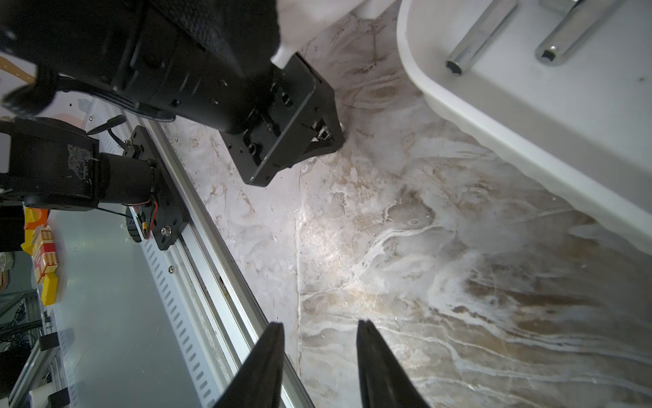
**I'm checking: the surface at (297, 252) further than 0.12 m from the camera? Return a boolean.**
true

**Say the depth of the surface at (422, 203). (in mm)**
184 mm

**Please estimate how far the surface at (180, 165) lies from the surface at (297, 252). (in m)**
0.235 m

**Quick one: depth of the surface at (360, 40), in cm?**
21.7 cm

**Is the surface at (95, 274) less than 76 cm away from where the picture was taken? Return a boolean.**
true

